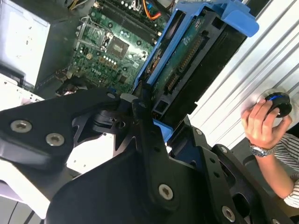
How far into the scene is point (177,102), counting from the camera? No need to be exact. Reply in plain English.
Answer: 13 centimetres from the camera.
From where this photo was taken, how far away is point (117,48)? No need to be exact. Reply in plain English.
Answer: It's about 44 centimetres away.
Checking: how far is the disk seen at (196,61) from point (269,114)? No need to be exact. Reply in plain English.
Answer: I get 43 centimetres.
